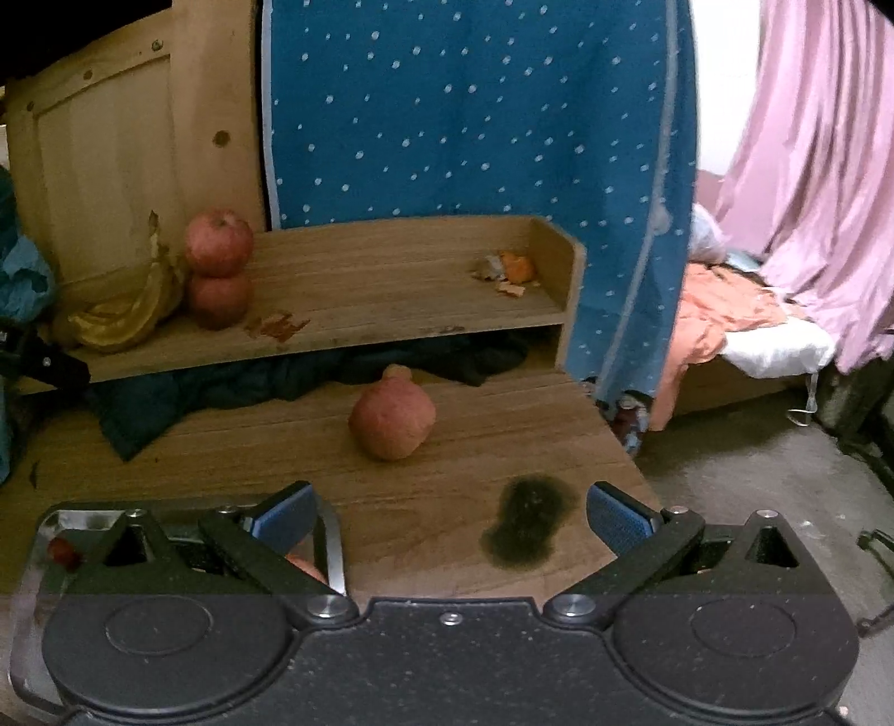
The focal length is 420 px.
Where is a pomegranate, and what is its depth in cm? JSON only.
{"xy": [394, 415], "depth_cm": 30.1}
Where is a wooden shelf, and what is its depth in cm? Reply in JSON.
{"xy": [390, 291], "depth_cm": 42.7}
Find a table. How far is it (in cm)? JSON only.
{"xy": [447, 536], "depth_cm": 28.3}
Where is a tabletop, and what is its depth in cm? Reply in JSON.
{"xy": [447, 445], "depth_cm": 35.3}
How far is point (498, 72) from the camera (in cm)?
33.2
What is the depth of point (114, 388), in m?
0.320
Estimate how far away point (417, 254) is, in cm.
44.0
